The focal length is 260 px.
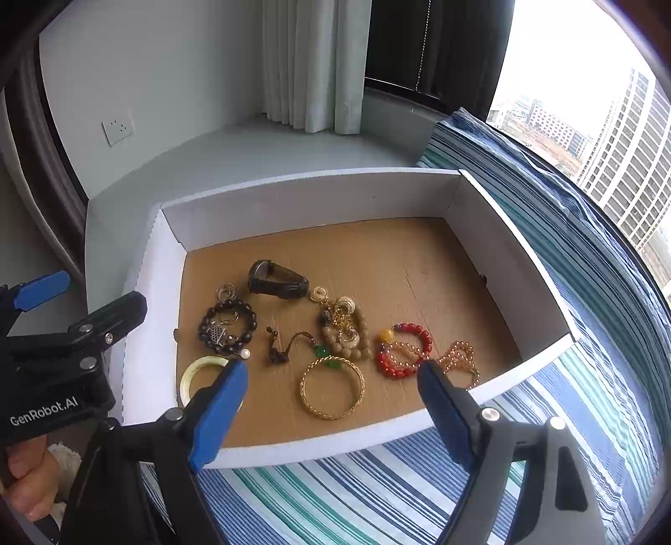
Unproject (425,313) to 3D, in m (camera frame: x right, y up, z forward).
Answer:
(0.121, -0.032, 0.318)

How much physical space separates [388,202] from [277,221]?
0.173 m

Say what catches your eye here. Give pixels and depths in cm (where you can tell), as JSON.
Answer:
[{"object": "striped blue-green cloth", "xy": [378, 495], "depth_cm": 19.9}, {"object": "white wall socket", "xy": [118, 131]}, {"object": "shallow white box", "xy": [294, 197], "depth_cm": 33.7}, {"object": "pale curtain", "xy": [313, 63]}]

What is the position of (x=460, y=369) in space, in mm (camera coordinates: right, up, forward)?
(156, -98, 275)

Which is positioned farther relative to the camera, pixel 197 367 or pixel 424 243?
pixel 424 243

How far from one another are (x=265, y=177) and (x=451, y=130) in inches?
16.58

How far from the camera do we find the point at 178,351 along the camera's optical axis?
27.4 cm

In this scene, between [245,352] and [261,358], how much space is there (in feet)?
0.064

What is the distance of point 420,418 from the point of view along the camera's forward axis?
0.525ft

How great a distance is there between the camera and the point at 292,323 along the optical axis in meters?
0.304

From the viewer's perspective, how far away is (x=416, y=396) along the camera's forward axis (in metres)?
0.259

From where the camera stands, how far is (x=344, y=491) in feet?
0.662

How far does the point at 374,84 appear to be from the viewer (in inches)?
24.35

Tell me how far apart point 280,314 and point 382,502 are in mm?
250

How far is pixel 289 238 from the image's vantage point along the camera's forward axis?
380 mm

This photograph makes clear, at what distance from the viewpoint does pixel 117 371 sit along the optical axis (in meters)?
0.158

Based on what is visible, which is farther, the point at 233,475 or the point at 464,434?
the point at 233,475

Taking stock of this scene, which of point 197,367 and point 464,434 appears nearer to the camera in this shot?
point 464,434
